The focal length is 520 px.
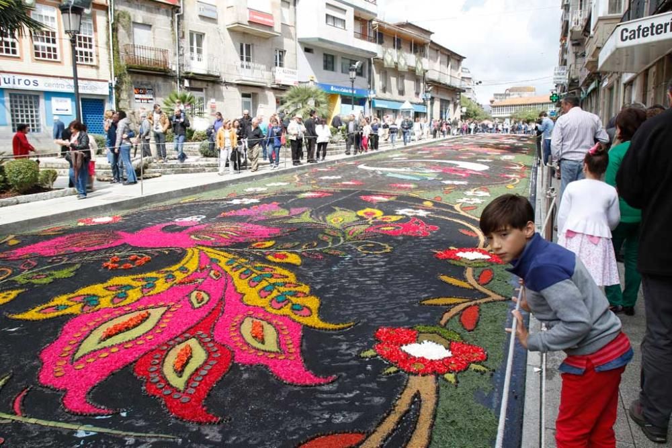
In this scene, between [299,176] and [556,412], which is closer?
[556,412]

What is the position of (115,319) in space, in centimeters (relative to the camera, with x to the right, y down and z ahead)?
(-175, 76, 412)

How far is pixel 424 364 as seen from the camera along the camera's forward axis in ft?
10.9

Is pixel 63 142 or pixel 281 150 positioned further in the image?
pixel 281 150

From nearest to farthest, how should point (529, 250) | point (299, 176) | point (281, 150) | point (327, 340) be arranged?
point (529, 250)
point (327, 340)
point (299, 176)
point (281, 150)

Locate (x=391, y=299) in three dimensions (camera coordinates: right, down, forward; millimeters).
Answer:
(488, 669, 4574)

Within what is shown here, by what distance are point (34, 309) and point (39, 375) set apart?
1329 mm

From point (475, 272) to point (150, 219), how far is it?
17.9ft

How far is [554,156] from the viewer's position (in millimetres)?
6934

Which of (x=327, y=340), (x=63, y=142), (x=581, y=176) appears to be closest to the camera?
(x=327, y=340)

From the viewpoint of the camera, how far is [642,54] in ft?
40.8

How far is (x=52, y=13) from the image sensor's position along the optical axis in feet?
77.0

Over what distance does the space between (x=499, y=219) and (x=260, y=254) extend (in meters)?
4.22

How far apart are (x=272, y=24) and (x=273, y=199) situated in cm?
2525

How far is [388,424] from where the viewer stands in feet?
8.95

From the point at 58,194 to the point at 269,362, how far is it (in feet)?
31.1

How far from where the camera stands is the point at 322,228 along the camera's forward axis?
7488 mm

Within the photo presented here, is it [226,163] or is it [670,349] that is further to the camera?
[226,163]

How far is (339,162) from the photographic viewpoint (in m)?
18.1

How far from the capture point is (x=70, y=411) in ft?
9.45

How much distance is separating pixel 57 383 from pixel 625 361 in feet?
10.1

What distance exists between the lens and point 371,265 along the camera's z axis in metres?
5.64

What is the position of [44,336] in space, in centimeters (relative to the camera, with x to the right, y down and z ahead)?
(-218, 84, 388)
